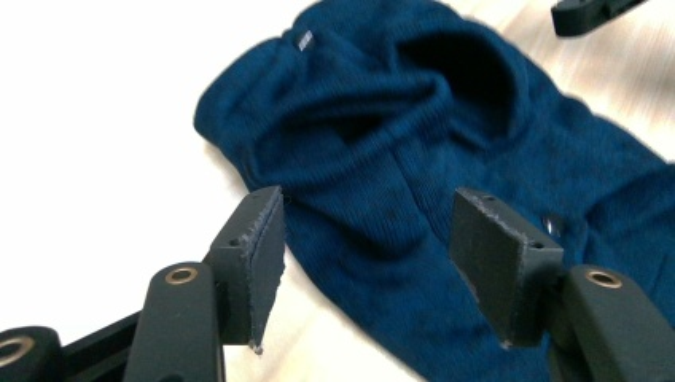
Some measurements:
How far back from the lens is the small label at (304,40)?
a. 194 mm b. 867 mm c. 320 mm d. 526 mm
a

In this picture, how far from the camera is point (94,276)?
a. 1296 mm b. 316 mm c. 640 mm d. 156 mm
d

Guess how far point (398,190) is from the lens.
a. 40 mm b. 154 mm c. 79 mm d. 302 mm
b

